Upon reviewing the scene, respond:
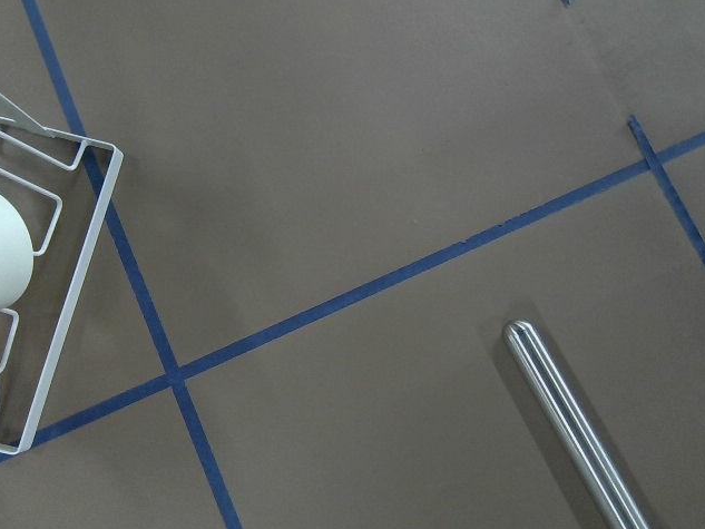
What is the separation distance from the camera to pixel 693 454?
374 mm

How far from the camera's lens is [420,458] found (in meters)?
0.369

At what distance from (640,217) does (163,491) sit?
0.408 metres

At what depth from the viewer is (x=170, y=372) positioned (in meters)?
0.373

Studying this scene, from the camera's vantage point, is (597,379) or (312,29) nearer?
(597,379)

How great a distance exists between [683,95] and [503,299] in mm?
228

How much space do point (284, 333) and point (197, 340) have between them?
2.49 inches

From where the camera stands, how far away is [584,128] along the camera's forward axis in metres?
0.413

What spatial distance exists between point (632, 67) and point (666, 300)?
0.191m

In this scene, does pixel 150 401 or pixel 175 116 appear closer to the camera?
pixel 150 401

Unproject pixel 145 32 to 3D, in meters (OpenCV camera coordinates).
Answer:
(-0.166, -0.186, 0.415)

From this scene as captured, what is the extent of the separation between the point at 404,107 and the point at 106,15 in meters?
0.252

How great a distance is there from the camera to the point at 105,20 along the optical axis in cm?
41.6

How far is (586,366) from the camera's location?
38.2 cm

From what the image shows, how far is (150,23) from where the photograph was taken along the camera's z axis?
41.6cm

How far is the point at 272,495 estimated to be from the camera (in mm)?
362

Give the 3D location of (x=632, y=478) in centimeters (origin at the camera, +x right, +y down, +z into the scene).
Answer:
(20.1, 15.4, 37.0)

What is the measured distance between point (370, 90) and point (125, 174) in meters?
0.201

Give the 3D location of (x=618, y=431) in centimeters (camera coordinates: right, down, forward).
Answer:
(19.3, 12.2, 37.5)

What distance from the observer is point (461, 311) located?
387 millimetres
